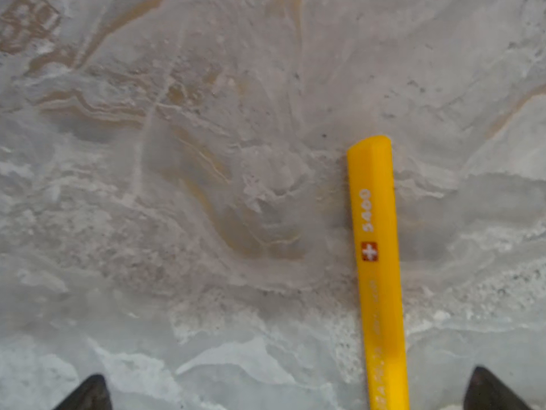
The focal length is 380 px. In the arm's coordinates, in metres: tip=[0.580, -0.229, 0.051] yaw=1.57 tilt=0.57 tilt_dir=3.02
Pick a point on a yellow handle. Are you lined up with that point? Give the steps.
Yellow handle: at (379, 292)
Going straight down, the gripper lands at: (281, 345)
Gap right in the picture ~ 0.029 m
Gap up in the picture ~ 0.017 m
Picture right, in the arm's axes = (cos(yaw), sin(yaw)) = (cos(1.57), sin(1.57)) = (0.001, 1.000)
Picture up, in the arm's axes = (-sin(yaw), cos(yaw)) = (-1.000, 0.001)
Move = gap right * picture right + gap up * picture up = 0.029 * (0.001, 1.000) + 0.017 * (-1.000, 0.001) = (-0.017, 0.029) m
Goal = tip + move = (0.580, -0.229) + (-0.017, 0.029) = (0.563, -0.200) m
Length of the move = sqrt((-0.017)**2 + 0.029**2) = 0.034 m
Lined up (within 0.02 m)? 0.034 >= 0.02, so no
